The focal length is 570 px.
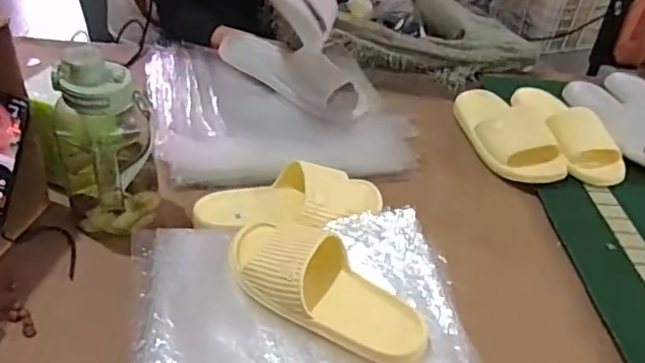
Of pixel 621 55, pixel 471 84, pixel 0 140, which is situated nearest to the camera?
pixel 0 140

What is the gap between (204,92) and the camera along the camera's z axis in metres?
0.919

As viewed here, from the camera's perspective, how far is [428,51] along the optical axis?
45.33 inches

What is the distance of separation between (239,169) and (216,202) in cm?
7.5

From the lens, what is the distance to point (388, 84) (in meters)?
1.099

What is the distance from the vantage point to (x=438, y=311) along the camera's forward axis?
62.7cm

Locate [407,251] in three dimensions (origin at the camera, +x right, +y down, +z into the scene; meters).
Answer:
(0.103, 0.086, 0.686)

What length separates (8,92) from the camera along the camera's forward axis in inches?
24.75

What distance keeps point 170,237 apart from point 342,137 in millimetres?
333

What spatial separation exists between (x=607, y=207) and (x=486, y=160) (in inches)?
7.46

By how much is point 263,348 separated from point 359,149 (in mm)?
386

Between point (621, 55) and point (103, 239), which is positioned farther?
point (621, 55)

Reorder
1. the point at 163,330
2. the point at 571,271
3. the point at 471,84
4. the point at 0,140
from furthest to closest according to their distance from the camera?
the point at 471,84
the point at 571,271
the point at 0,140
the point at 163,330

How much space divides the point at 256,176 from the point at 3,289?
33.4 centimetres

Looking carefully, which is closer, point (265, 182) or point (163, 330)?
point (163, 330)

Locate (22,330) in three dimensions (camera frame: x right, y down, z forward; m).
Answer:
(-0.303, 0.151, 0.577)

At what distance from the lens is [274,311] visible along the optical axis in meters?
0.607

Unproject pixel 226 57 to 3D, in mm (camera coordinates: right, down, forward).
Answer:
(-166, -213, 1000)

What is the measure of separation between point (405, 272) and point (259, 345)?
19.5cm

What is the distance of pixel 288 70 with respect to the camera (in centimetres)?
96.6

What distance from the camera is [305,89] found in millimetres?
934

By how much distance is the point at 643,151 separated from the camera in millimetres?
911

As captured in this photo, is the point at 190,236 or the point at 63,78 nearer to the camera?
the point at 63,78
